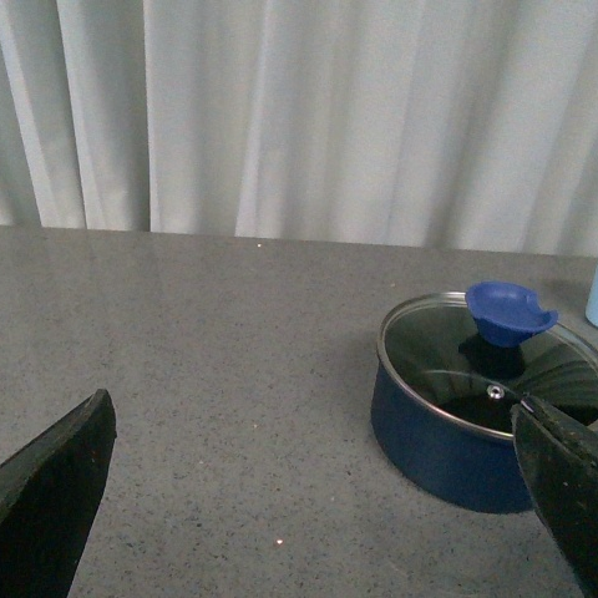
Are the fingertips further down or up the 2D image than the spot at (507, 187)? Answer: In the 2D image, the fingertips appear further down.
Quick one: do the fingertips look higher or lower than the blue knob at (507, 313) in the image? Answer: The fingertips are lower in the image.
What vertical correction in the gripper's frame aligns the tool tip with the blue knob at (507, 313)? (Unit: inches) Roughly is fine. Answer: In the gripper's frame, the vertical correction needed to align with the blue knob at (507, 313) is 4 inches down.
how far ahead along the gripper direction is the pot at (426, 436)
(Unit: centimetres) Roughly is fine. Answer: The pot at (426, 436) is 17 centimetres ahead.
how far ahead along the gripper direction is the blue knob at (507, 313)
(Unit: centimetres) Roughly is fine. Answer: The blue knob at (507, 313) is 23 centimetres ahead.
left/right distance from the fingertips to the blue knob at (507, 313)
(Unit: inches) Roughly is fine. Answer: For the blue knob at (507, 313): 7 inches to the right.
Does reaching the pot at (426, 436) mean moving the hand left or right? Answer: Hmm, right.
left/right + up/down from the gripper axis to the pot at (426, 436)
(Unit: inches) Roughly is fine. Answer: In the gripper's own frame, pointing the fingers straight at the pot at (426, 436) calls for a shift of 4 inches to the right and 7 inches down.
